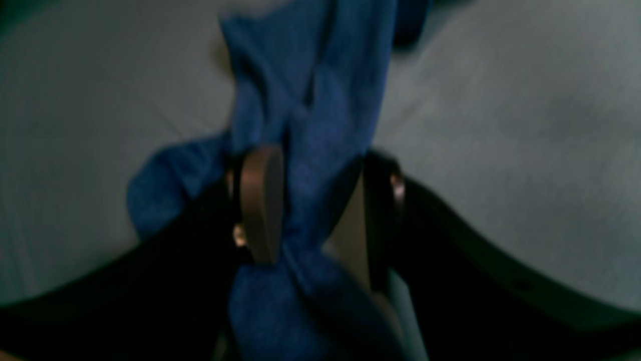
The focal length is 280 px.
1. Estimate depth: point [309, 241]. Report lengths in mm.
113mm
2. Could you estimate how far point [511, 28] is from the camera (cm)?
12.5cm
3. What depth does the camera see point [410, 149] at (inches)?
4.9in
